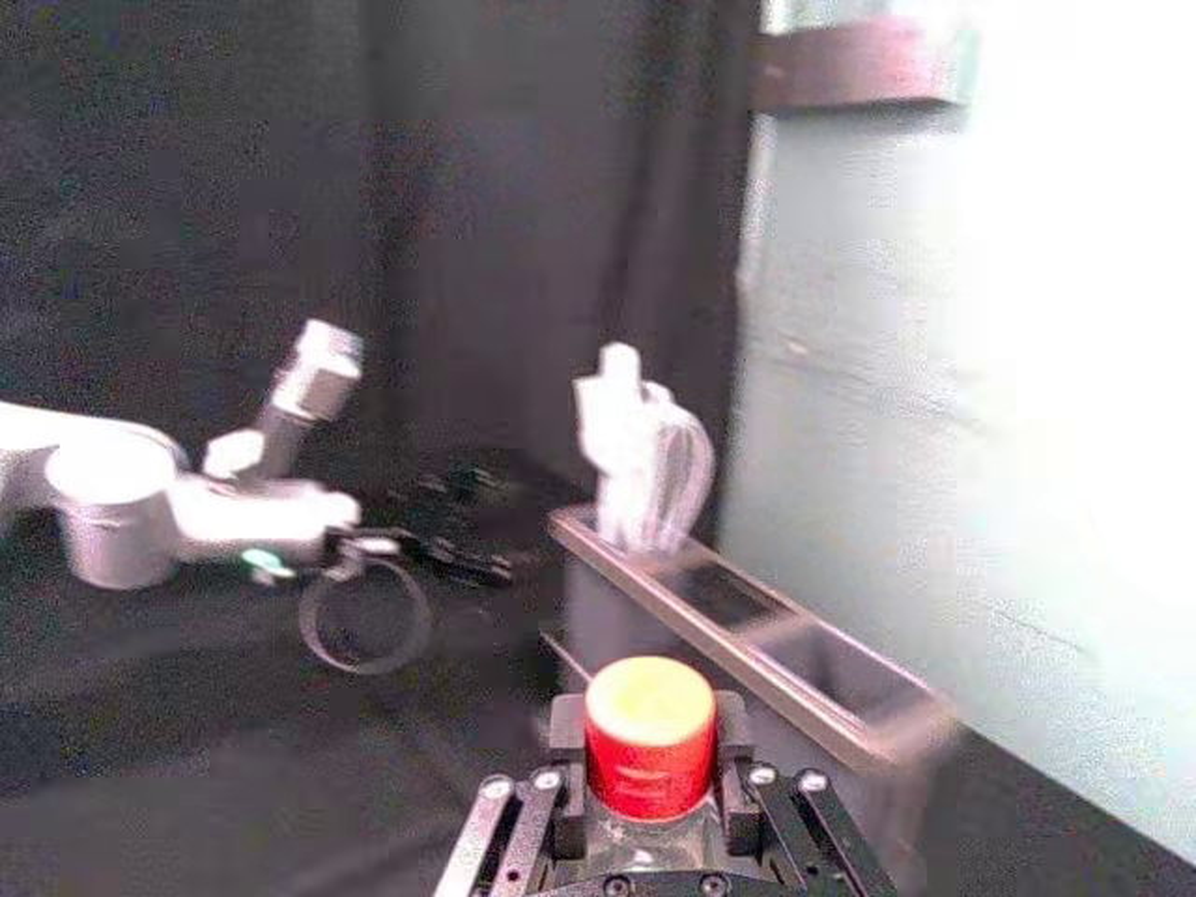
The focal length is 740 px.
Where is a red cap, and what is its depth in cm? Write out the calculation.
Location: (649, 705)
Edge pixels: (650, 658), (650, 819)
Size in pixels = 819 − 658 = 161 px
True size ≈ 3.4 cm
Depth = focal length × true size ÷ size in pixels = 740 × 3.4 ÷ 161 = 15.6 cm
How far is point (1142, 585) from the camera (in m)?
0.699
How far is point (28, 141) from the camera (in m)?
0.680
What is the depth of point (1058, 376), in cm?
73.4
